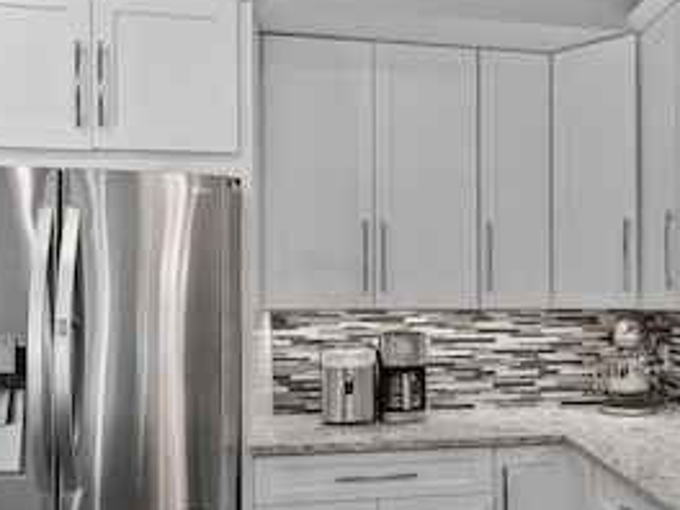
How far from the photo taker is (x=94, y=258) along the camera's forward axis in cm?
254

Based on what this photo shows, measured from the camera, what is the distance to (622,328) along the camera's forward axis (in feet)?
10.3

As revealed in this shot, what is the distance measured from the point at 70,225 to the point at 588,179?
5.82ft

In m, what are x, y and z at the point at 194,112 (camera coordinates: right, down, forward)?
(-0.45, -0.46, 2.83)

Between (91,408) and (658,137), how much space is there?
1.99 metres

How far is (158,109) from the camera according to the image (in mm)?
2826

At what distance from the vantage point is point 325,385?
3067 mm

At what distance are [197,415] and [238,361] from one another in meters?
0.22

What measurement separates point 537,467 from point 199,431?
3.69 ft

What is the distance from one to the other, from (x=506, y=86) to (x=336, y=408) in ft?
4.60

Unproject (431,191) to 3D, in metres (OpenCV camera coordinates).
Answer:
(0.36, -0.24, 3.14)

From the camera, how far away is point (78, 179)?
101 inches

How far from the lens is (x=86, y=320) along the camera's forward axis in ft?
8.28

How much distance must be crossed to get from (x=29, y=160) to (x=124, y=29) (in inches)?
20.1

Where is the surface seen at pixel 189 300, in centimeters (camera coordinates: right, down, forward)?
(-43, 14, 256)

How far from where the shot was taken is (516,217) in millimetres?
3135

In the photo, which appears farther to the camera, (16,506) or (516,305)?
(516,305)

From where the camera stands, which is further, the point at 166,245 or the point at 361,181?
the point at 361,181

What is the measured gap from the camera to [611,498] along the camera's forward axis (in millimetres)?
2274

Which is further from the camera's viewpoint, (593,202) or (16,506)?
(593,202)

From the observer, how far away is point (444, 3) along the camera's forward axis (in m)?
2.99
